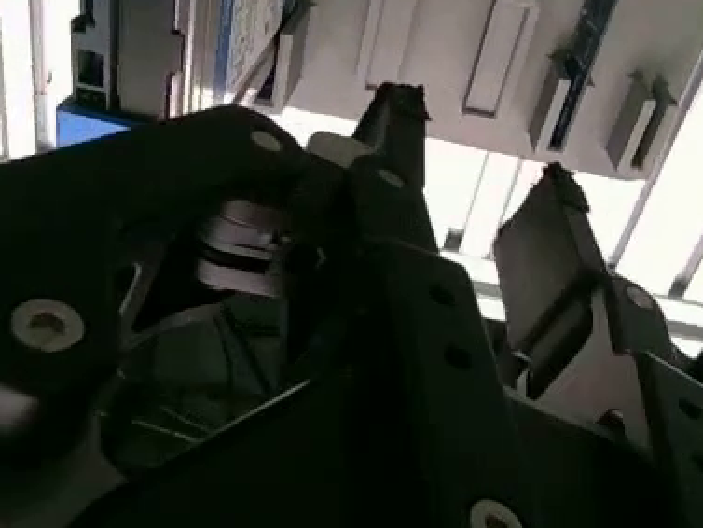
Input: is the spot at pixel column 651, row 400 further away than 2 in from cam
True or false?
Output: True
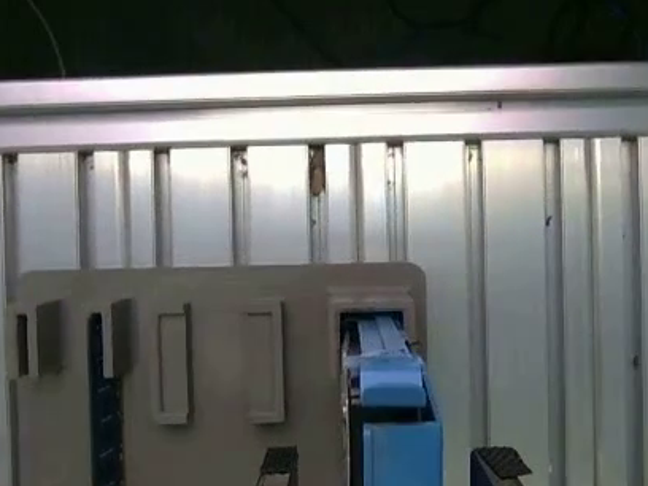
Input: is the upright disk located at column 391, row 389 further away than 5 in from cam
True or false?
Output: True
